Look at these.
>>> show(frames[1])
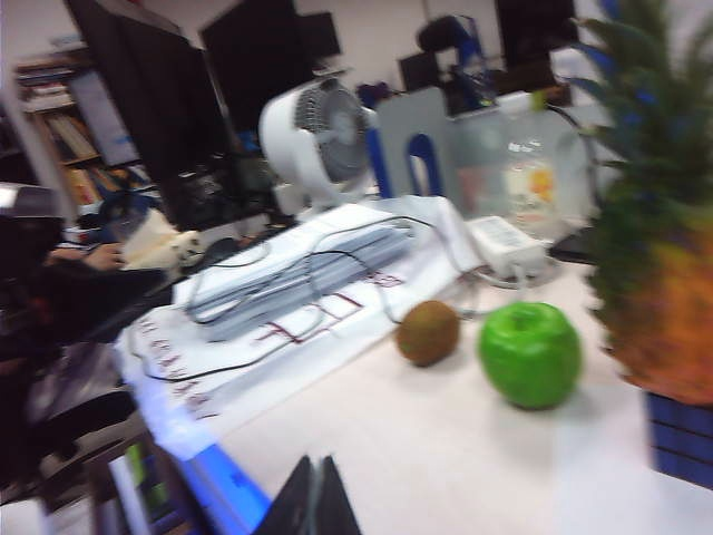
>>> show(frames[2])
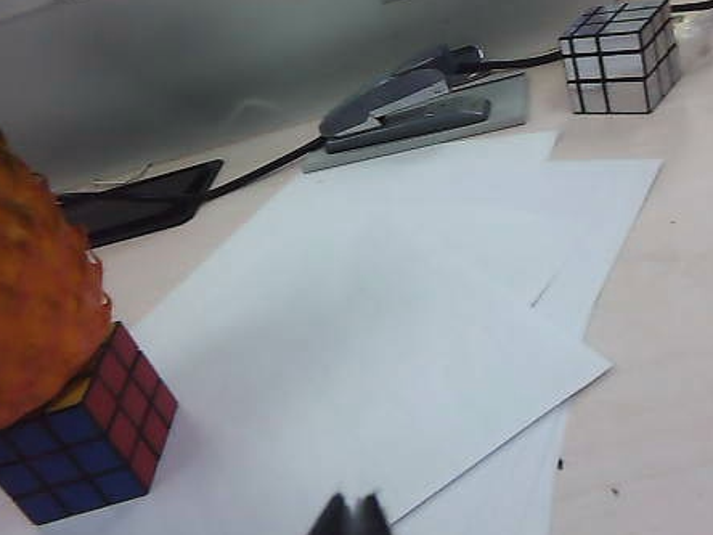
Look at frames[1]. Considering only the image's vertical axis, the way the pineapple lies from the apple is up.
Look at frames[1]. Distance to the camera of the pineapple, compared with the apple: closer.
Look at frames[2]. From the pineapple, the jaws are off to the right as seen in the photo.
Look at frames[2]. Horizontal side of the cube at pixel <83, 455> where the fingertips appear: right
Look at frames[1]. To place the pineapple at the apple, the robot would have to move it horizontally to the left in the image.
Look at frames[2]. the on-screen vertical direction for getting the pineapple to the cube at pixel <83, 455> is down
